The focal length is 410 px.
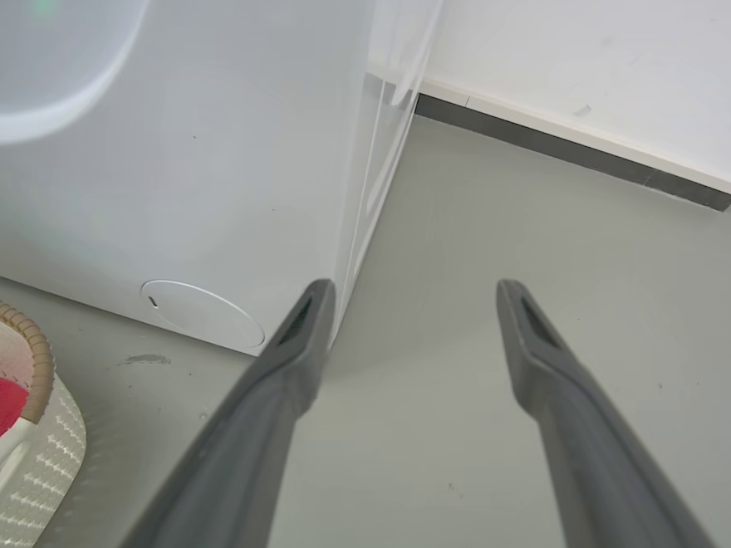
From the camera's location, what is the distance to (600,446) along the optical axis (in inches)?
2.46

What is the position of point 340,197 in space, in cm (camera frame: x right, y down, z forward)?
(-1.3, -4.3, 23.2)

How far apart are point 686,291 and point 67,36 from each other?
2.639 ft

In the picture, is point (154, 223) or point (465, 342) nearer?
point (154, 223)

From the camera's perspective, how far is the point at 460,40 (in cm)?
69.8

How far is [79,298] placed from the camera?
441 mm

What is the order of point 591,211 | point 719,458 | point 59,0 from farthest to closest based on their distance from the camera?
point 591,211, point 719,458, point 59,0

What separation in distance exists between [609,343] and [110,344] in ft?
2.005

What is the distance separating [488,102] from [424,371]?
54.8 centimetres

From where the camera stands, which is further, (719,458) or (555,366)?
(719,458)

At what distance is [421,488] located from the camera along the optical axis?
0.407 meters

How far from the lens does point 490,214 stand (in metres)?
0.672

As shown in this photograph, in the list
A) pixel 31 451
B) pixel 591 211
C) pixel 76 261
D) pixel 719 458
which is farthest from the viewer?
pixel 591 211

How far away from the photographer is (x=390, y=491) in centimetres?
40.3

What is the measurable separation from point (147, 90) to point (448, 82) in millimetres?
673

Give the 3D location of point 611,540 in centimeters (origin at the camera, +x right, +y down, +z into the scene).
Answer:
(3.4, 3.7, 5.3)

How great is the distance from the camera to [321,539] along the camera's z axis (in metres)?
0.374

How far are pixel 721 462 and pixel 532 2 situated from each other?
710 mm

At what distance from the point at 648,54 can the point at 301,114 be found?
71.0 cm

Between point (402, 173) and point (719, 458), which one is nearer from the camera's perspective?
point (719, 458)

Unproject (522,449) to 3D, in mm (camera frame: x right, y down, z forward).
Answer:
(172, 194, 439)

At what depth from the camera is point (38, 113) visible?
0.863 ft

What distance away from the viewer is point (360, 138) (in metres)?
0.216
